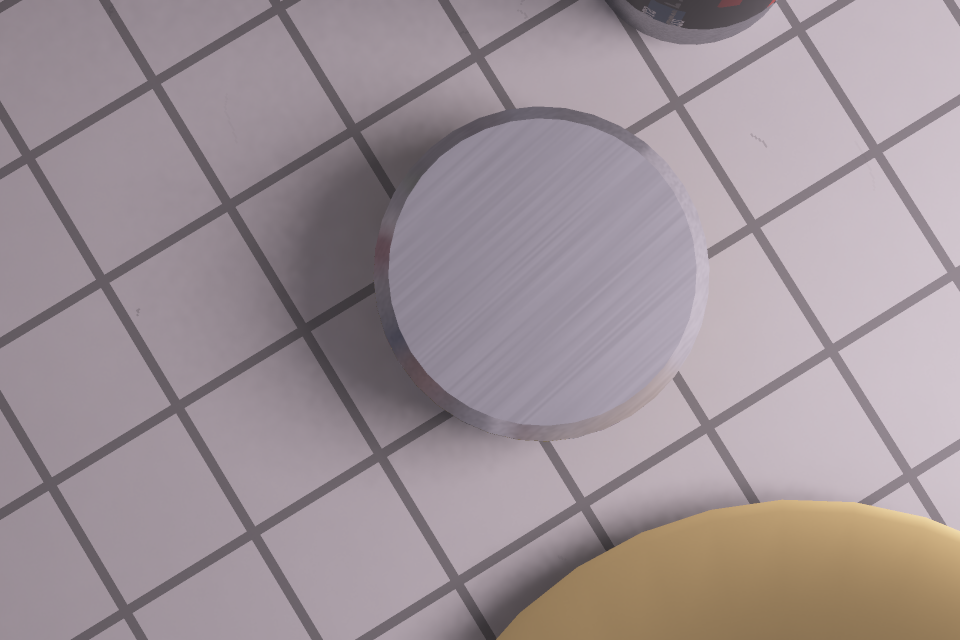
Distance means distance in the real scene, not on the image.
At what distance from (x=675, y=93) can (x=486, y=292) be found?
0.087m

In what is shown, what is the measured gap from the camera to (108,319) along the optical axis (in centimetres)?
33.8

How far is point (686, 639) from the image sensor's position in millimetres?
325

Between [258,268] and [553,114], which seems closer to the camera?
[553,114]

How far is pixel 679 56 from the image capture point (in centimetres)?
34.3

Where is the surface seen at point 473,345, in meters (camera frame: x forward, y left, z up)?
(0.303, 0.002, -0.006)

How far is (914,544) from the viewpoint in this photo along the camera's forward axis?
0.322m

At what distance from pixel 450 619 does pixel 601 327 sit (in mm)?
94

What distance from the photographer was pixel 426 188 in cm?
30.5

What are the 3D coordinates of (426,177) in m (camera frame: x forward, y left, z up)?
(0.306, 0.013, 0.036)

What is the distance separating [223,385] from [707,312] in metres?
0.136

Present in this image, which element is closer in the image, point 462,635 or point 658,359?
point 658,359

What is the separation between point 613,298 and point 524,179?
3.7cm

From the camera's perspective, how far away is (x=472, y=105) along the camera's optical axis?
1.123 ft

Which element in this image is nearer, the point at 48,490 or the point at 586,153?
the point at 586,153

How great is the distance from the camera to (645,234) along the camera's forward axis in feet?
1.002

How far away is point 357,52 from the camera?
0.343 m
